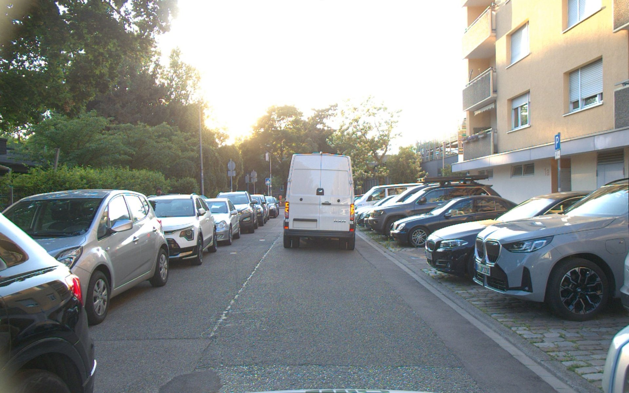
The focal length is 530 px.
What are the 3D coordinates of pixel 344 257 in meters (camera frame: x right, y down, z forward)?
(0.60, 1.51, 12.92)

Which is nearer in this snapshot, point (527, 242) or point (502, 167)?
point (527, 242)

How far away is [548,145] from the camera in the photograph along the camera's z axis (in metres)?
18.4

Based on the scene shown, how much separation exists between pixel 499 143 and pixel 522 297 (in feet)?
63.3

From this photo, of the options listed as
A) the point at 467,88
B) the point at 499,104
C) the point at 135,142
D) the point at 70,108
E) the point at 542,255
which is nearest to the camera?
the point at 542,255

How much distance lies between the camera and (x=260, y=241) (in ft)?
57.7

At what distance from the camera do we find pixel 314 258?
1262 centimetres

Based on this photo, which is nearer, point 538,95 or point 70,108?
point 70,108

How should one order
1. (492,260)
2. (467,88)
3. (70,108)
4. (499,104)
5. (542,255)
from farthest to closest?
1. (467,88)
2. (499,104)
3. (70,108)
4. (492,260)
5. (542,255)

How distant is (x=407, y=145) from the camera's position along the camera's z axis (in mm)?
64940

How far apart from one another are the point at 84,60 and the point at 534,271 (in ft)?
43.1

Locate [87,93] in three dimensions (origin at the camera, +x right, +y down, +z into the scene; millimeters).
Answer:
(-6552, -2698, 14959)

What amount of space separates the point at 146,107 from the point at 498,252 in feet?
158

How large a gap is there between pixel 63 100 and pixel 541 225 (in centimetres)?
1184

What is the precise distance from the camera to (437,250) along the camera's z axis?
9458mm

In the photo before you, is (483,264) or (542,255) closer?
(542,255)

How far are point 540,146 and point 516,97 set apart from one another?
5014 mm

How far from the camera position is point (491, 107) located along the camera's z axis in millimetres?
26141

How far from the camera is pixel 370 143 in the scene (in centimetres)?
6194

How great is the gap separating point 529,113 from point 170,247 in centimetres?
1736

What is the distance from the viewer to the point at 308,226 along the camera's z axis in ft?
46.0

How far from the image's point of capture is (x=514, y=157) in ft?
70.0

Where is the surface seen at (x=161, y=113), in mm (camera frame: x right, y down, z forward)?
(-14048, -6773, 46794)
